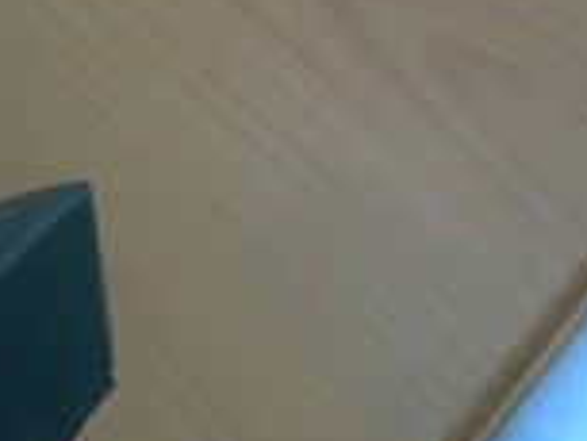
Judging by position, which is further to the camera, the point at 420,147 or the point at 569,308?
the point at 420,147

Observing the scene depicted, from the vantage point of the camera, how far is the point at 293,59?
0.22 metres

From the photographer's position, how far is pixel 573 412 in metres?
0.17

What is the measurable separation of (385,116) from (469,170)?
26 mm

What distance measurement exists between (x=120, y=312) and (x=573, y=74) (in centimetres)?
12.2

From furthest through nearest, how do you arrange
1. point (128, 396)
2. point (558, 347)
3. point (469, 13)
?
point (469, 13)
point (128, 396)
point (558, 347)

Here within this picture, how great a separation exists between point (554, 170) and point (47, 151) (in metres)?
0.13

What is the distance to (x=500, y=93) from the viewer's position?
20.3cm

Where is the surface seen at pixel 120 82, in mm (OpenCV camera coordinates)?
(-44, -37, 230)

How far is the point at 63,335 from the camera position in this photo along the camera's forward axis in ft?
0.28

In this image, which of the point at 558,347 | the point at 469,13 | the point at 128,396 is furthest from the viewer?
the point at 469,13

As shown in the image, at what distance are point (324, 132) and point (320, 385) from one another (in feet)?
0.21

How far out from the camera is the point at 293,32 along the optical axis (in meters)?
0.23

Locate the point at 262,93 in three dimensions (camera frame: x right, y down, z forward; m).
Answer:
(-0.007, -0.033, 0.218)

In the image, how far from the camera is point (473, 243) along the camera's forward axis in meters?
0.19

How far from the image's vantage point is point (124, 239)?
0.21 m

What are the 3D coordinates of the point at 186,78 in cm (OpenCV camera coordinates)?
(-2.7, -3.8, 22.5)

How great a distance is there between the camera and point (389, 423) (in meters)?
0.17

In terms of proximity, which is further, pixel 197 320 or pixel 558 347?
pixel 197 320

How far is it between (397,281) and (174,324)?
5.0 centimetres

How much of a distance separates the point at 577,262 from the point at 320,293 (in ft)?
0.19

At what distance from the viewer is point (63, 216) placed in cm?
8.5
